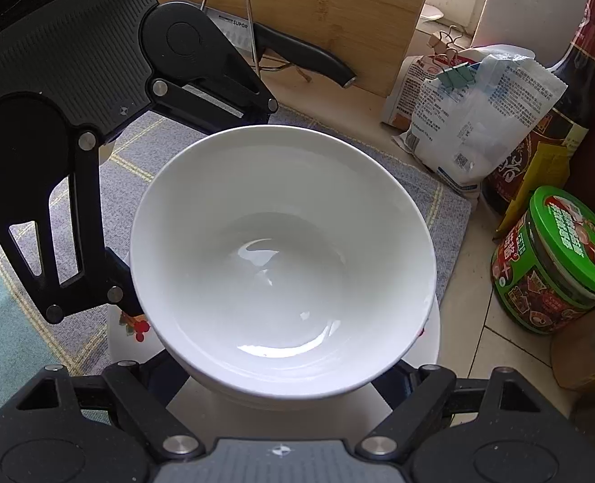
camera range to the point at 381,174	0.129 m.
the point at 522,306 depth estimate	0.215 m.
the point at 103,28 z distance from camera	0.098 m.
